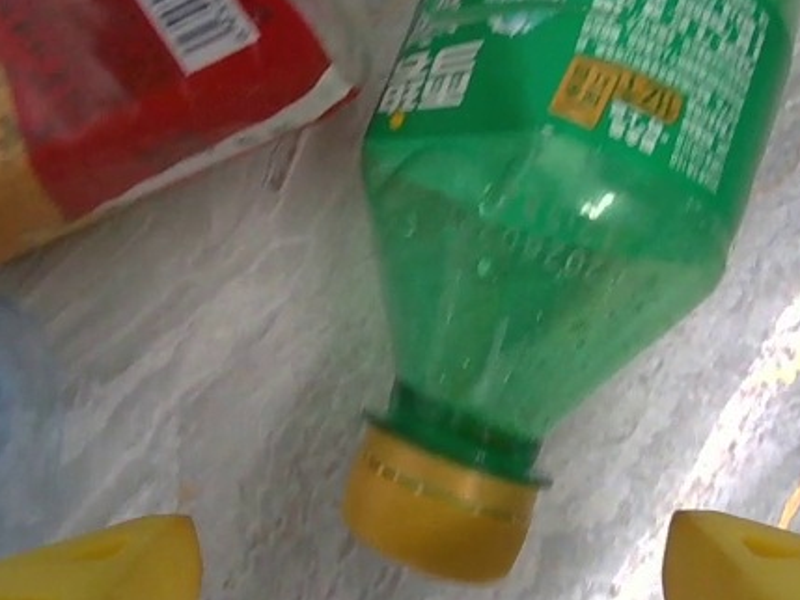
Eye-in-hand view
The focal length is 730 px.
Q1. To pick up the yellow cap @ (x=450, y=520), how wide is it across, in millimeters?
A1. 16 millimeters

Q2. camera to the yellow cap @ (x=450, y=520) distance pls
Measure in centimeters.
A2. 10.5 centimeters

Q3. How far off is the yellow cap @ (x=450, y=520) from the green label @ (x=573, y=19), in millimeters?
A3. 71 millimeters

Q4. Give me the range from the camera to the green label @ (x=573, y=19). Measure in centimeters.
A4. 9.4 centimeters

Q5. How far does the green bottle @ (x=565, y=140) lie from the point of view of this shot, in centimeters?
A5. 9.3 centimeters

